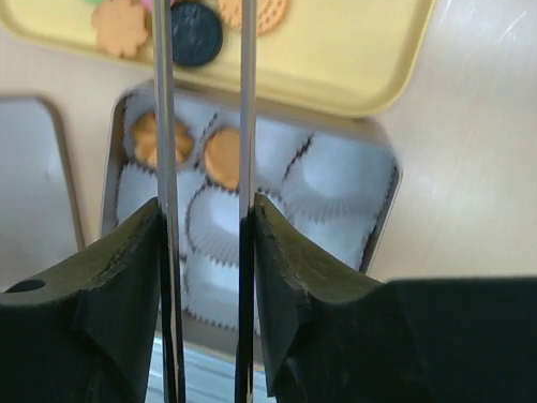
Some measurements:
<question>For the tan cookie near [118, 19] to switch to the other side of the gripper, must it move left or right in the camera's view?</question>
<answer>Right.</answer>
<question>Because of the tan cookie near [118, 19], which side of the frame is the risky lane, right or left?</question>
<answer>Left.</answer>
